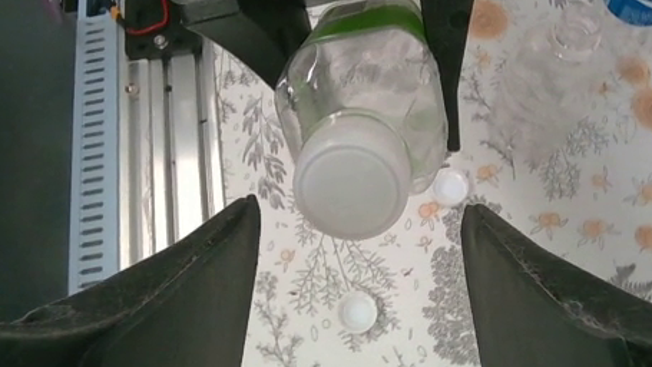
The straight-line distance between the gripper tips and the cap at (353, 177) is one centimetre.
